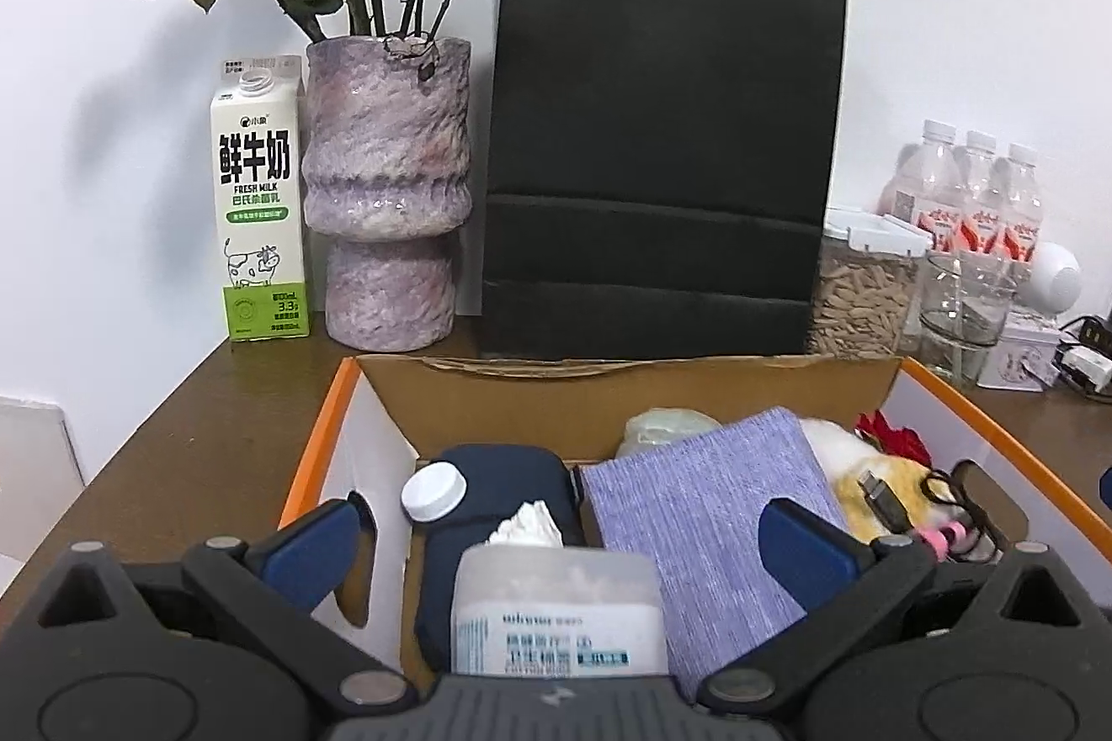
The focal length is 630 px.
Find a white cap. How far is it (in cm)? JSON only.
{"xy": [433, 491], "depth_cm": 27.2}
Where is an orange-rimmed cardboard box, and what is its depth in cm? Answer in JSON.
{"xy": [330, 426], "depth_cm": 24.9}
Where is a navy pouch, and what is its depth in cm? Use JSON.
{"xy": [498, 485], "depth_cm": 28.8}
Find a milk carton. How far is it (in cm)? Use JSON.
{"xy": [260, 208], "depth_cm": 45.1}
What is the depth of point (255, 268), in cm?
46.7
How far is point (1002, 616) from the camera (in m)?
0.065
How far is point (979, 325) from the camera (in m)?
0.467
